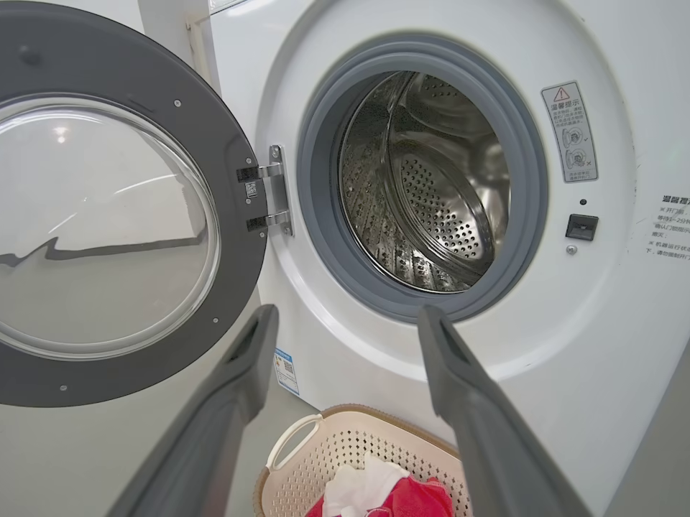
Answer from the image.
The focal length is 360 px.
<question>Which one is more in the foreground, the drum at [430, 186] or the basket at [301, 488]? Tell me briefly.</question>
<answer>Should be the basket.</answer>
<question>Measure how much further back the point at [247, 144] is relative to the point at [515, 357]. Tell me briefly.</question>
<answer>10 cm behind.</answer>
<question>Would you say the door at [233, 161] is behind the point at [534, 60], depth-wise, from the camera's view? Yes or no?</question>
<answer>yes</answer>
<question>Along the viewing direction, how far away is the point at [407, 438]? Tell me briefly.</question>
<answer>The depth is 51 cm.</answer>
<question>Estimate the distance between the camera and the point at [371, 488]. Tell me briefly.</question>
<answer>About 50 cm.</answer>
<question>From this vantage point, how far off is the point at [283, 40]? Tell me briefly.</question>
<answer>The camera is 42 cm from the point at [283, 40].</answer>
